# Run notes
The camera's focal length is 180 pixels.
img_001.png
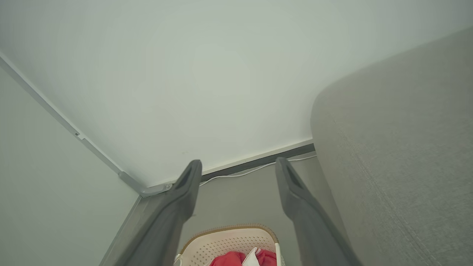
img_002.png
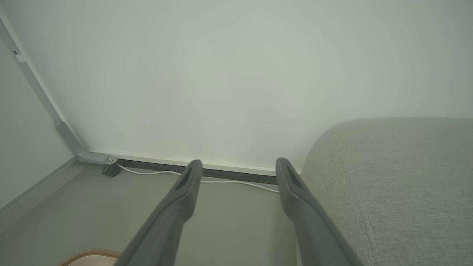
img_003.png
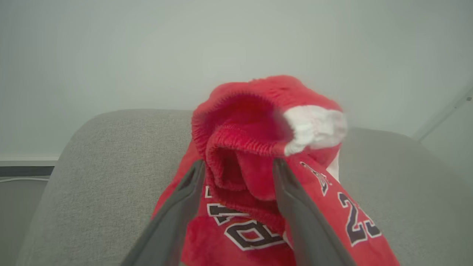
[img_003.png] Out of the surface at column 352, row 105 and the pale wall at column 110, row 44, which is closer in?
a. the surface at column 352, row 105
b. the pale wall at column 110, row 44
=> b
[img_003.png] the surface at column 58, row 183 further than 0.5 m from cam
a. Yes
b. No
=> b
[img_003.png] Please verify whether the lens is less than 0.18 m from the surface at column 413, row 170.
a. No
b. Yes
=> a
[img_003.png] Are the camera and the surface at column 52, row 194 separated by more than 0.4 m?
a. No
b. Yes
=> a
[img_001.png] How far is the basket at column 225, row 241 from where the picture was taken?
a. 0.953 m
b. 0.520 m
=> b
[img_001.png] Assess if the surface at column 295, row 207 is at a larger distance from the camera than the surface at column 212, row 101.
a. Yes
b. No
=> b
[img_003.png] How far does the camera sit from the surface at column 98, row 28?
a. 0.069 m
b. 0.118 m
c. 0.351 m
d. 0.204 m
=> c
